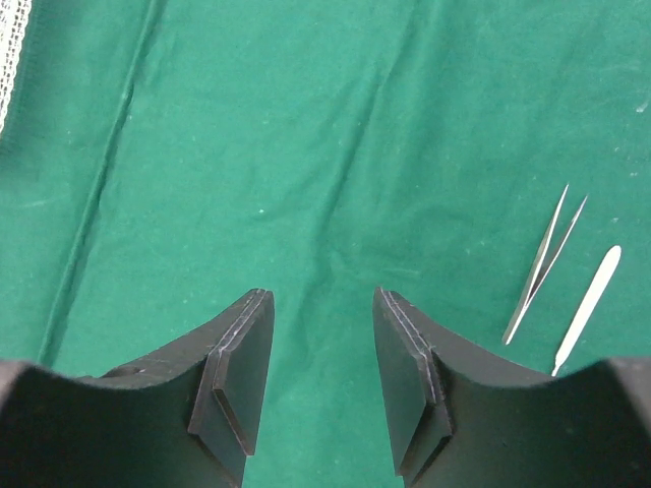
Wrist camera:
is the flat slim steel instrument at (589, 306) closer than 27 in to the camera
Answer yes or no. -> Yes
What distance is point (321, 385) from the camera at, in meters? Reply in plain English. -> Seen from the camera, point (321, 385) lies at a depth of 0.315 m.
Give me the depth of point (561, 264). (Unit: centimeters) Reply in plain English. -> Measured from the camera, point (561, 264) is 30.7 cm away.
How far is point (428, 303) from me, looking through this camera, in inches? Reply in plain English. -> From where the picture was taken, point (428, 303) is about 12.2 in away.
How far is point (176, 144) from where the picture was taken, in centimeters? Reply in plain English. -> The distance from the camera to point (176, 144) is 30.4 cm.
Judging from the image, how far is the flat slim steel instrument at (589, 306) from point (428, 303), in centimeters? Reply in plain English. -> The distance of the flat slim steel instrument at (589, 306) from point (428, 303) is about 12.6 cm.
